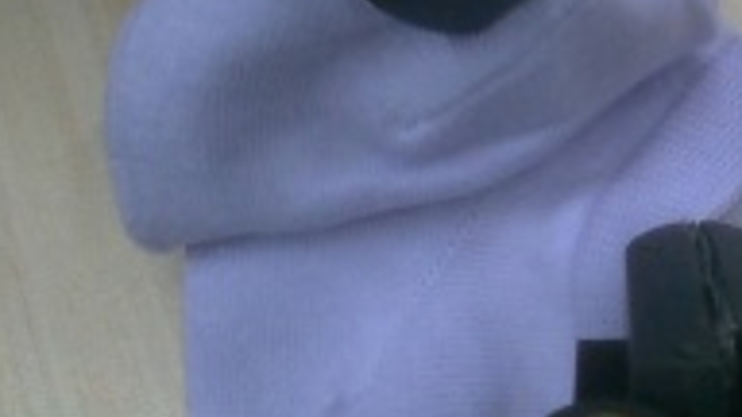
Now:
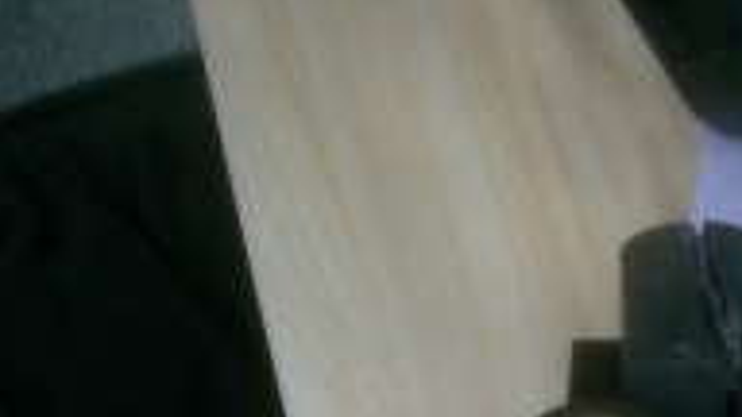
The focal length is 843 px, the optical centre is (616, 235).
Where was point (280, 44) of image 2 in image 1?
out of view
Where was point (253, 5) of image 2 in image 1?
out of view
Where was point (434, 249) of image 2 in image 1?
[50, 112]
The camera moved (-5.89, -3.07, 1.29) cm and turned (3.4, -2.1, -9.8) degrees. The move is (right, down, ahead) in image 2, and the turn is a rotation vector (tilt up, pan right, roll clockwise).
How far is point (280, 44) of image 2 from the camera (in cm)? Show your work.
In image 1: out of view, so can't triangulate
Depth: about 15.6 cm
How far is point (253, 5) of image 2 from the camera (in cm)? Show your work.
In image 1: out of view, so can't triangulate
Depth: about 16.0 cm
